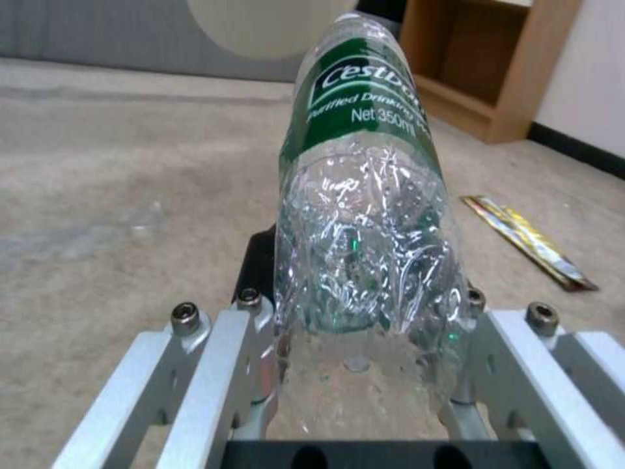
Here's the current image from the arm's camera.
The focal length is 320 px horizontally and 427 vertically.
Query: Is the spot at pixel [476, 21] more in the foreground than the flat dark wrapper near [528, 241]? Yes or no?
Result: no
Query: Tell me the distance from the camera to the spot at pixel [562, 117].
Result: The spot at pixel [562, 117] sits about 104.7 cm away.
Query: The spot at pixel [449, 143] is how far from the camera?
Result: I'd estimate 86.7 cm.
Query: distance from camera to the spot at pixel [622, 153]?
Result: It's roughly 95.1 cm from the lens.
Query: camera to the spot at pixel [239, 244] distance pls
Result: About 35.0 cm from the camera.
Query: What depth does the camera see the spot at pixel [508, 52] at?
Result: I'd say 104.2 cm.
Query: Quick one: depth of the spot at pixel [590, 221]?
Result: It's roughly 65.0 cm from the lens.
